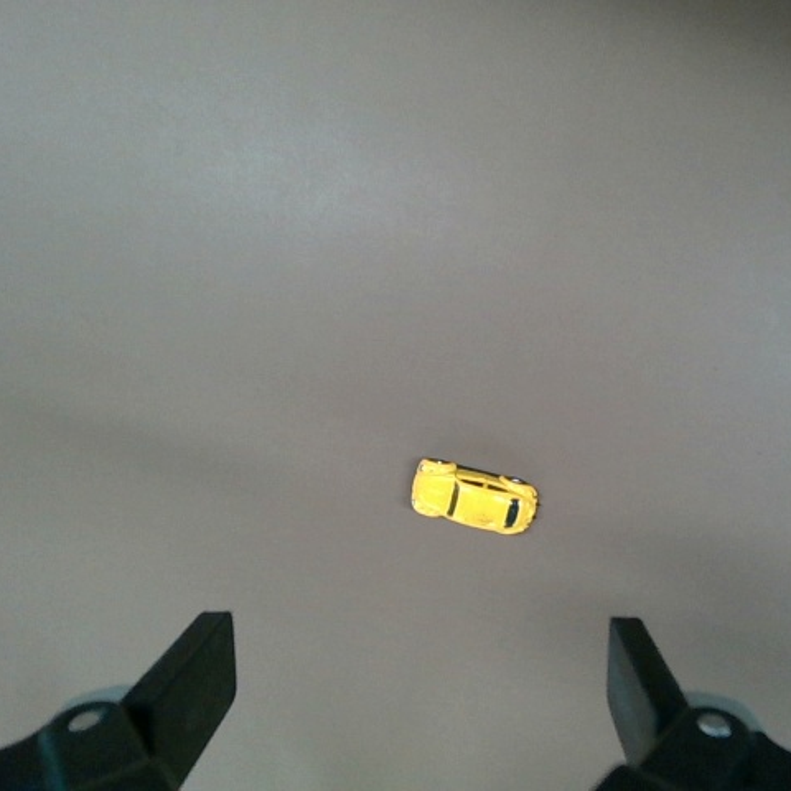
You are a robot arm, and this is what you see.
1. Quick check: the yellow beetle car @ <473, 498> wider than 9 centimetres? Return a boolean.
False
